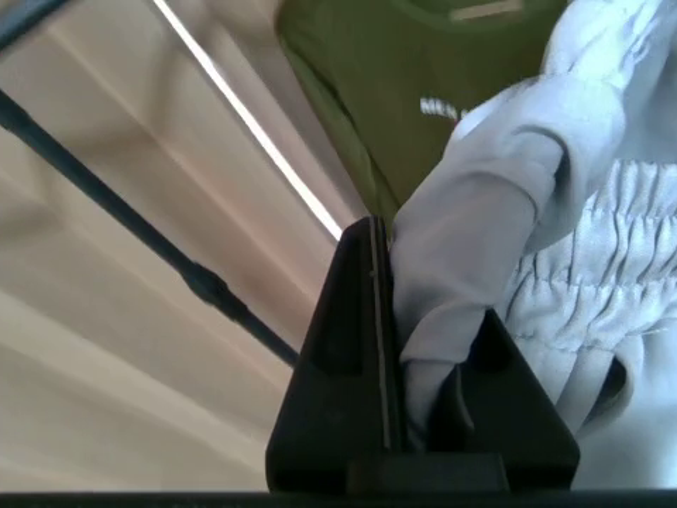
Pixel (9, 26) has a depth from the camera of 0.367m.
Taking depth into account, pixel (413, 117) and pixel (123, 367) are 0.599m apart.
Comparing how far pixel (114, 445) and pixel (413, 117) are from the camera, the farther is pixel (114, 445).
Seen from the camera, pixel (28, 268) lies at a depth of 0.635m.
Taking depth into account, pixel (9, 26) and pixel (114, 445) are 0.742m apart.
